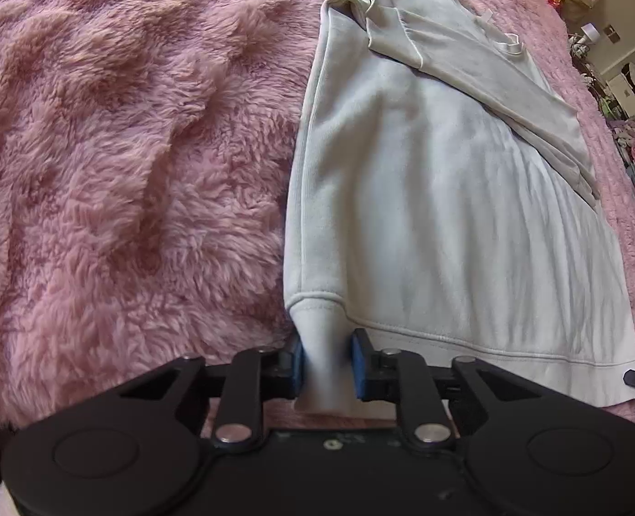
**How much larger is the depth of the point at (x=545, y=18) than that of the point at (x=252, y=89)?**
76.8 cm.

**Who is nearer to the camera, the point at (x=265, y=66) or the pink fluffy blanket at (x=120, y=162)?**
The pink fluffy blanket at (x=120, y=162).

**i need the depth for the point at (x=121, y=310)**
11.8 cm.

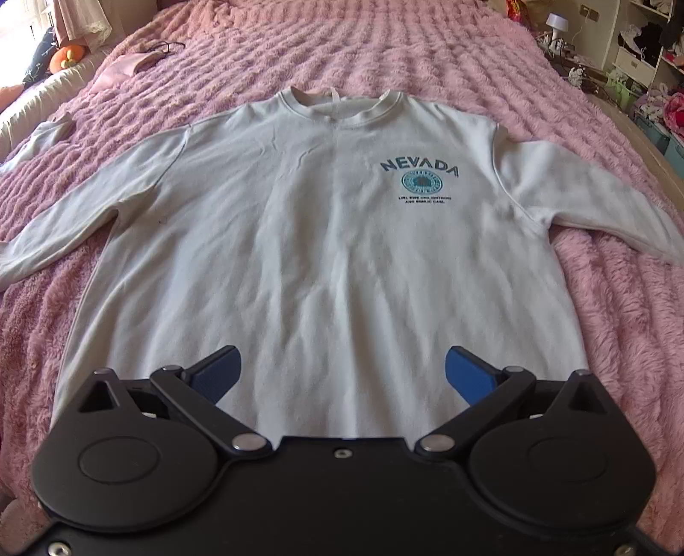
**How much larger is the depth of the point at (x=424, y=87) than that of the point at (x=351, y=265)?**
25.3 cm.

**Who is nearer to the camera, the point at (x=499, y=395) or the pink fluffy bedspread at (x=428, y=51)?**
The point at (x=499, y=395).

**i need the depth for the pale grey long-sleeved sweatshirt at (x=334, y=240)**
27.2 cm.

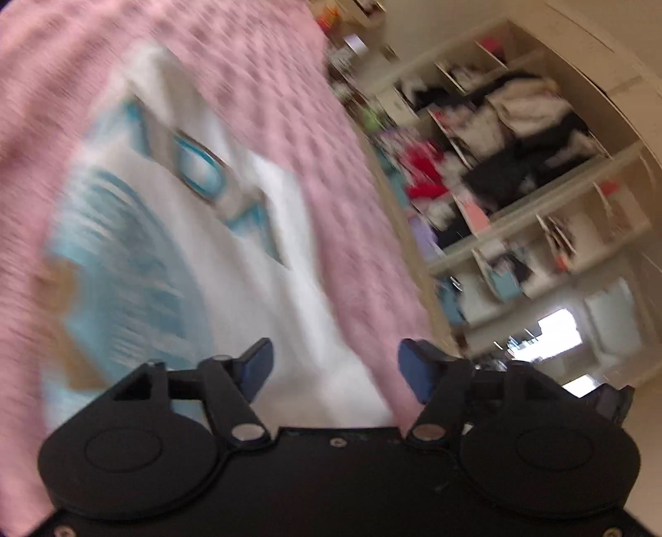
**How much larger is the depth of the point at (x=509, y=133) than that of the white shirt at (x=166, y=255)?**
156.9 cm.

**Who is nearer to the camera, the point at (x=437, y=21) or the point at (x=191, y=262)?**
The point at (x=191, y=262).

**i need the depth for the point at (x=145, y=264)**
13.2 cm.

